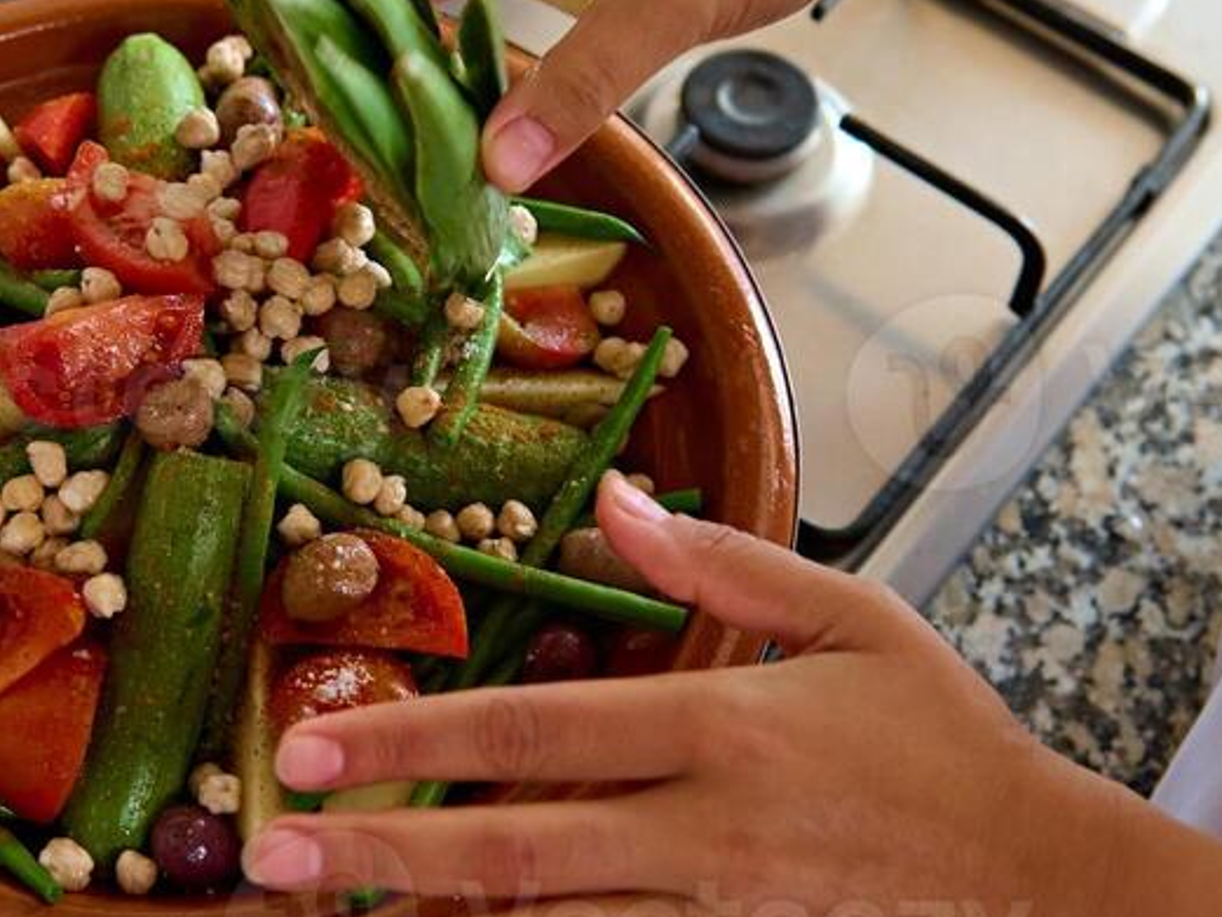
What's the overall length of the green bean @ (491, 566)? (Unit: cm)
11.3 cm.
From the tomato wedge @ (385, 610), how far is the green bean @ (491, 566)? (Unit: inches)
1.2 in.
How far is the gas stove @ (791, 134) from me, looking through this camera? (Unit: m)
0.720 m.
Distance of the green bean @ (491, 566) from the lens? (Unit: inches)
22.2 in.
